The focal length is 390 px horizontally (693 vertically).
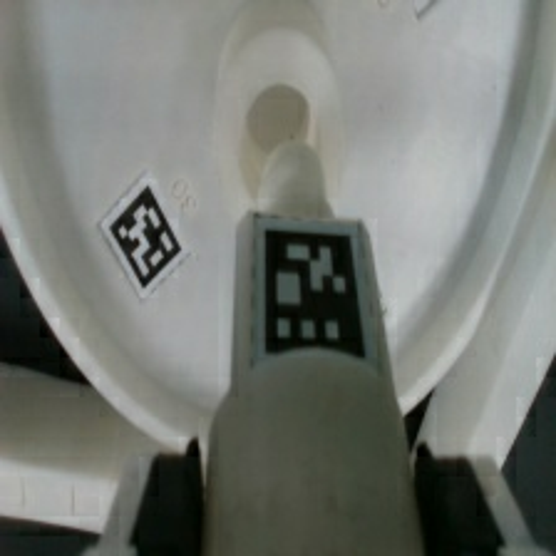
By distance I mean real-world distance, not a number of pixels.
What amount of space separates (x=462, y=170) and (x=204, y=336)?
11.6 centimetres

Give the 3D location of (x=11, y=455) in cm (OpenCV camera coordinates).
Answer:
(-11.3, 4.3, 16.4)

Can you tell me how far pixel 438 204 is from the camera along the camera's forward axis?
0.163 m

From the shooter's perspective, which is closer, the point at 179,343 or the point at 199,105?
the point at 199,105

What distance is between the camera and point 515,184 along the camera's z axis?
153mm

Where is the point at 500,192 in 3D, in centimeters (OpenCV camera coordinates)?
(8.7, -1.8, 15.7)

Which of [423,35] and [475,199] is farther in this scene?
[475,199]

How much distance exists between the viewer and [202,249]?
0.163 meters

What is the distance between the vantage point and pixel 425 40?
14.0 centimetres

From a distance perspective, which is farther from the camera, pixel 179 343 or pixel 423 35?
pixel 179 343

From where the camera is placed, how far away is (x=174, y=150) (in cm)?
14.8

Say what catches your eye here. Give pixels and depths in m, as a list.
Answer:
- central hub [276, 120]: 0.146 m

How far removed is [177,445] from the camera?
0.179m

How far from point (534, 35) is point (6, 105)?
0.605ft

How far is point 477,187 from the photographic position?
160 mm

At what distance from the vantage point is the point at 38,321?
0.563 ft

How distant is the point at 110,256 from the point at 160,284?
0.020 m

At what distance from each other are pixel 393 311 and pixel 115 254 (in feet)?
0.399
